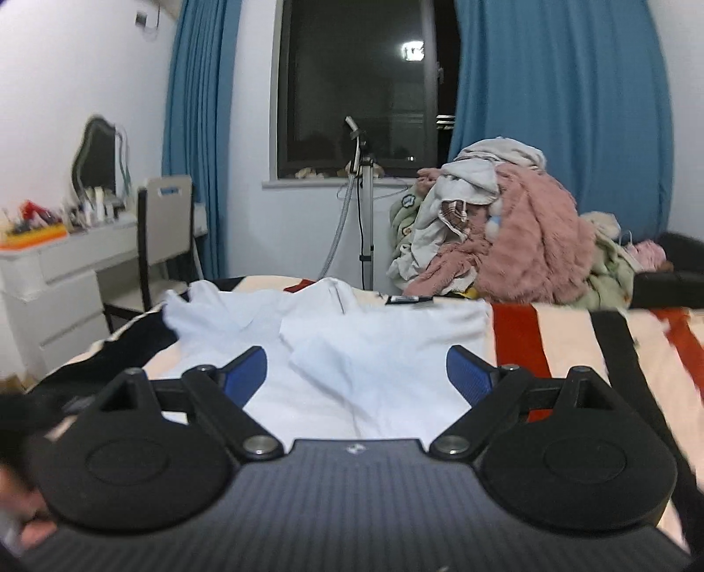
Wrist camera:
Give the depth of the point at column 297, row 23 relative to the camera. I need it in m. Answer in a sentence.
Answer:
The point at column 297, row 23 sits about 1.51m away.
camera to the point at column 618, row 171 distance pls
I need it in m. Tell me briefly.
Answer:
About 1.27m.
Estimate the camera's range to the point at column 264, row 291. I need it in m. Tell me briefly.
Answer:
Estimated at 0.62m.
